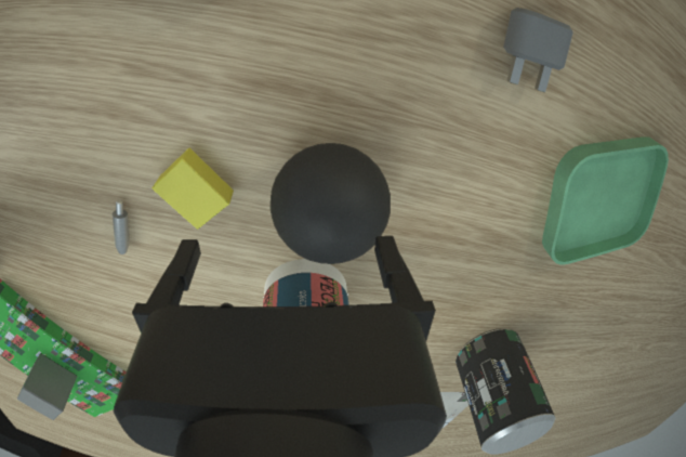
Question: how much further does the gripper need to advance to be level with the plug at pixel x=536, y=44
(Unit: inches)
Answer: 2.1 inches

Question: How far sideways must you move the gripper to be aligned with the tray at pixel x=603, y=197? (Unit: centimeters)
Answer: 26.0 centimeters right

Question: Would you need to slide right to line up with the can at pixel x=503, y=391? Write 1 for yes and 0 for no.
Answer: 1

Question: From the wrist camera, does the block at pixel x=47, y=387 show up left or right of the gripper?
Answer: left

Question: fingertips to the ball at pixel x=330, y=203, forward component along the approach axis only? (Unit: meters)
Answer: 0.017 meters

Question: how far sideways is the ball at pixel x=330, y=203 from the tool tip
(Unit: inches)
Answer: 0.8 inches right

